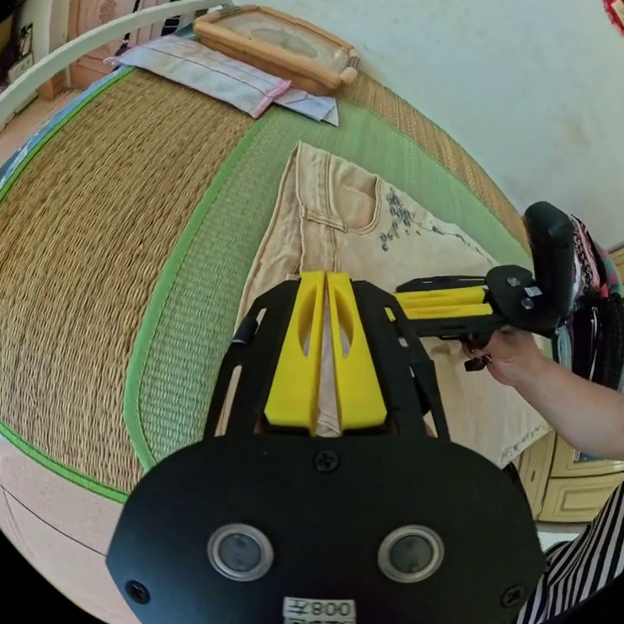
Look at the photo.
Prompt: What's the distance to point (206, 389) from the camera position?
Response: Around 19.5 centimetres.

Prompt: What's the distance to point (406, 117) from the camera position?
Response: Around 51.2 centimetres.

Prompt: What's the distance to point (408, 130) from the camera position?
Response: Around 48.9 centimetres.

